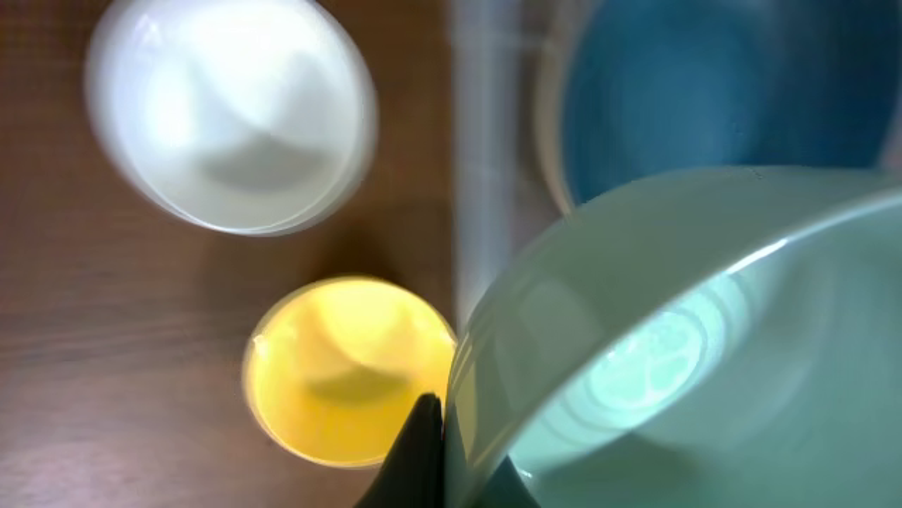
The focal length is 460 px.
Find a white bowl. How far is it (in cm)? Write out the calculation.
Position in the image: (230, 86)
Edge pixels: (92, 117), (375, 117)
Size in the image = 375 - 92 = 283 px
Physical size ~ 15.2 cm
Depth = focal length * physical size / size in the image = 460 * 15.2 / 283 = 24.7 cm
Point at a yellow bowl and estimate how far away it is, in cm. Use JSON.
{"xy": [353, 343], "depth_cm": 30.6}
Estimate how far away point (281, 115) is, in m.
0.261
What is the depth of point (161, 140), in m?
0.247
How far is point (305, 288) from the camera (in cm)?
29.1
